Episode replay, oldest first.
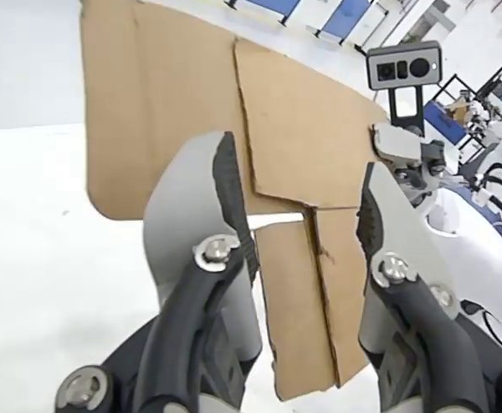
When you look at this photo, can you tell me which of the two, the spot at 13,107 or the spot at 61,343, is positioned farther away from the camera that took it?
the spot at 13,107
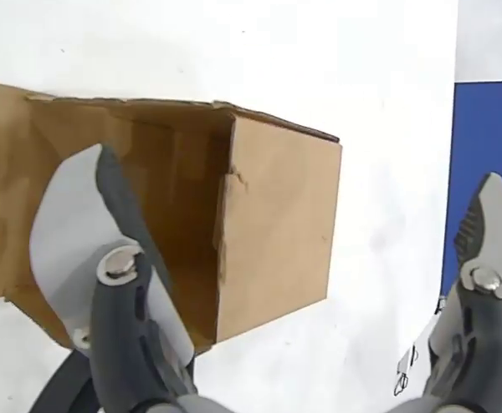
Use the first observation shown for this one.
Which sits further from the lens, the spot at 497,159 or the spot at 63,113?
the spot at 497,159
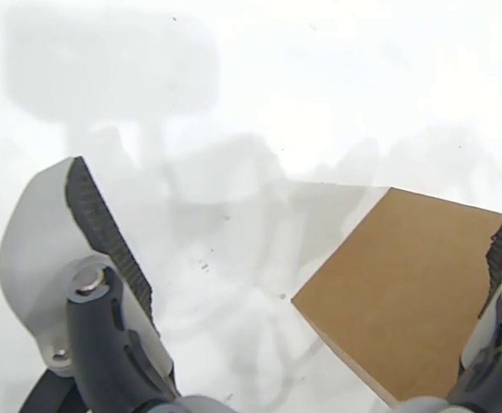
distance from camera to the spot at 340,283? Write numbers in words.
eighteen centimetres
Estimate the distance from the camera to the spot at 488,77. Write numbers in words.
twenty-one centimetres
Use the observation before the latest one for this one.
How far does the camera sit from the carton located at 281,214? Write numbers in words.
sixteen centimetres
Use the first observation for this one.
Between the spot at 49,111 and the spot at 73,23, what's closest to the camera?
the spot at 49,111
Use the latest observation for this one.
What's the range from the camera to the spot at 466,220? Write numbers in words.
sixteen centimetres
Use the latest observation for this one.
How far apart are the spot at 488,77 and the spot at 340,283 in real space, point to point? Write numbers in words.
fifteen centimetres
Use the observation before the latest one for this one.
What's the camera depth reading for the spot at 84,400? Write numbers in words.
nine centimetres
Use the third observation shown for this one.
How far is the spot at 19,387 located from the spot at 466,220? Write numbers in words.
eighteen centimetres
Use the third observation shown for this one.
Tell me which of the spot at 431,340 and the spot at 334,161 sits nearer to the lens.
the spot at 431,340
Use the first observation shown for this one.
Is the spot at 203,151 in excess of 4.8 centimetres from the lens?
yes
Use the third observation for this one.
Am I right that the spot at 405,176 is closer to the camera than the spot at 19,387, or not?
no
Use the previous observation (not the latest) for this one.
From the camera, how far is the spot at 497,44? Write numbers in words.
three hundred ninety-three centimetres
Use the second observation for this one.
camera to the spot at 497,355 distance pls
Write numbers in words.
seven centimetres
